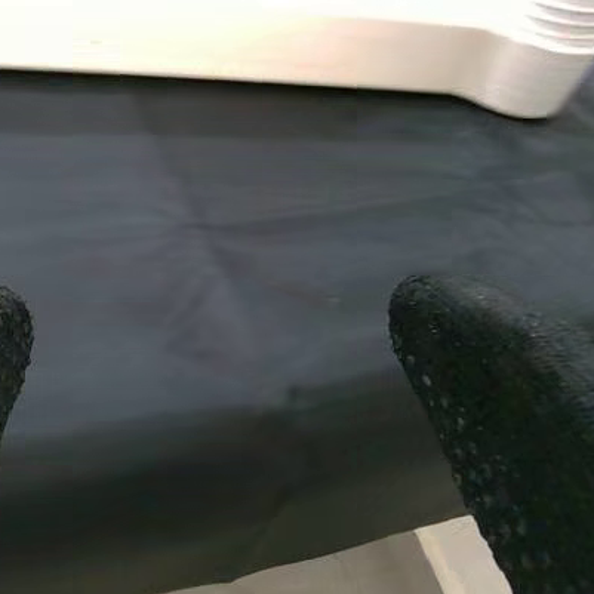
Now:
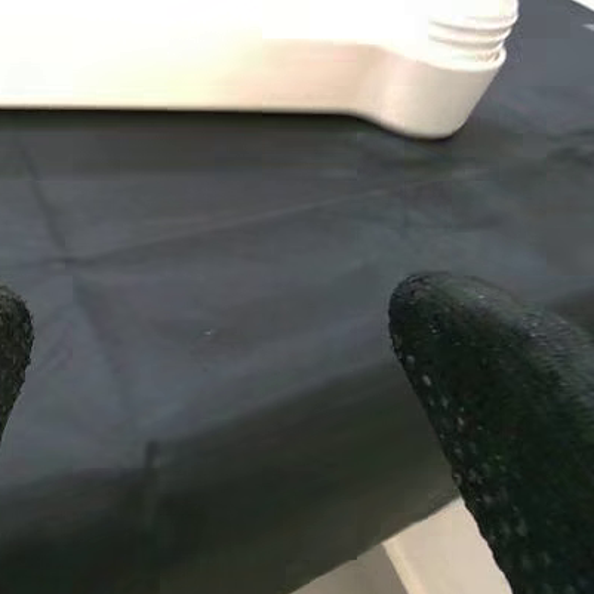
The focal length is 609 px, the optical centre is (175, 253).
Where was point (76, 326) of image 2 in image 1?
[210, 283]
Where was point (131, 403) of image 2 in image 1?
[267, 355]
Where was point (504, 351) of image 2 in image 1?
on the gripper
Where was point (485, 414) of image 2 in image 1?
on the gripper
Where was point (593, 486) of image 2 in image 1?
on the gripper
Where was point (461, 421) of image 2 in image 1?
on the gripper
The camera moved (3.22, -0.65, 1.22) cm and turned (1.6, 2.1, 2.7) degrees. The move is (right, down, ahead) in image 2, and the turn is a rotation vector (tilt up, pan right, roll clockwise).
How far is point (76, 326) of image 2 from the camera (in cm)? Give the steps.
Same point in image 1: (210, 283)
Lens distortion: small
Corrected for the turn = (210, 283) rotated by (-1.6, -2.1, -2.7) degrees = (189, 299)
Parallax in x = 189 - 76 = 113 px
Pixels from centre = 189 - 175 = 14 px
Depth = (focal length * move right - pixels from centre * move ahead) / parallax = (609 * 3.22 - 14 * 1.22) / 113 = (1960.98 - 17.08) / 113 = 1943.9 / 113 = 17.2 cm
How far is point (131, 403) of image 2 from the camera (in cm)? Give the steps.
Same point in image 1: (267, 355)
Lens distortion: small
Corrected for the turn = (267, 355) rotated by (-1.6, -2.1, -2.7) degrees = (250, 368)
Parallax in x = 250 - 131 = 119 px
Pixels from centre = 250 - 175 = 75 px
Depth = (focal length * move right - pixels from centre * move ahead) / parallax = (609 * 3.22 - 75 * 1.22) / 119 = (1960.98 - 91.5) / 119 = 1869.48 / 119 = 15.7 cm
